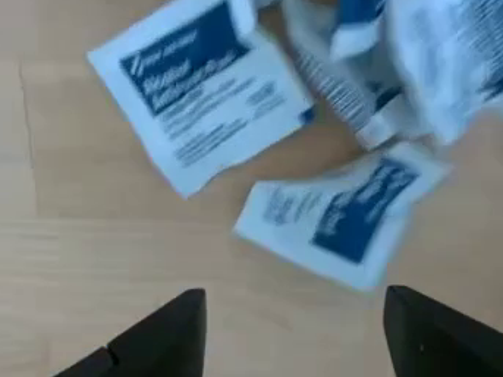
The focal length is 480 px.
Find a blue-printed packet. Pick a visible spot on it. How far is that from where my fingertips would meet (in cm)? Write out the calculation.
Where the fingertips would meet: at (295, 305), depth ~ 10.9 cm
Blue-printed packet: at (198, 77), depth ~ 13.1 cm
Forward = object depth - fingertip depth = 13.1 - 10.9 = 2.2 cm
Right of the fingertips ~ -2.5 cm
Down from the fingertips ~ -5.9 cm
Straight-line distance = sqrt(forward**2 + right**2 + down**2) = sqrt(2.2**2 + (-2.5)**2 + (-5.9)**2) = 6.8 cm
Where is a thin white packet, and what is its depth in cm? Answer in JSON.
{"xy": [472, 33], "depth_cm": 12.3}
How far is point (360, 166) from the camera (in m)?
0.144
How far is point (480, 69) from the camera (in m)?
0.126
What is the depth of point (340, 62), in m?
0.126
